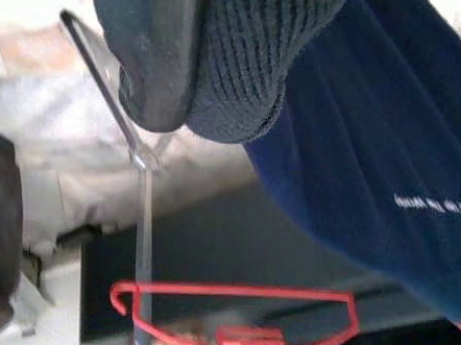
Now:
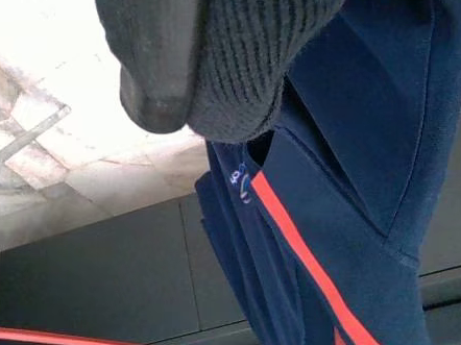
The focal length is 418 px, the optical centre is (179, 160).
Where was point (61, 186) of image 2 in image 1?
[182, 159]
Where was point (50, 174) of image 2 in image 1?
[173, 151]
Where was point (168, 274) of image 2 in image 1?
[296, 234]
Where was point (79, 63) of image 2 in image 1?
hidden
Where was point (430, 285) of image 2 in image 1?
out of view
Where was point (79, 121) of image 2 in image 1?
hidden
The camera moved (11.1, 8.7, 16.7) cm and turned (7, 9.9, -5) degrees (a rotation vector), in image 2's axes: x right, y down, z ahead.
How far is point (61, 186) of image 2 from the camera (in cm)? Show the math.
In image 1: (182, 159)
Lens distortion: small
Without the rotation = (182, 159) rotated by (-7, -9.9, 5) degrees = (107, 208)
Disparity in x = 107 − 61 = 46 px
Pixels from centre = 107 − 179 = -72 px
Depth = (focal length × move right − pixels from centre × move ahead) ÷ disparity = (418 × 11.1 − (-72) × 16.7) ÷ 46 = (4639.8 − (-1202.4)) ÷ 46 = 5842.2 ÷ 46 = 127.0 cm
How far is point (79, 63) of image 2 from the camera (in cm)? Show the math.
In image 1: hidden, so can't triangulate
Depth by eye ≈ 92.0 cm
